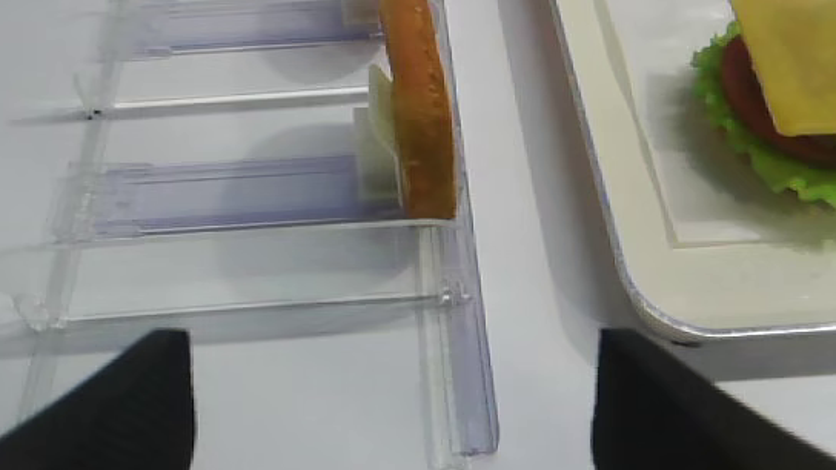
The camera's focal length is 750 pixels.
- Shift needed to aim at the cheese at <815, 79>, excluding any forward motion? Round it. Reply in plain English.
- That's 17 centimetres right and 1 centimetre up.
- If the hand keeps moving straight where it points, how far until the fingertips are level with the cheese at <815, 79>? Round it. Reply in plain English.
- 20 centimetres along the approach axis.
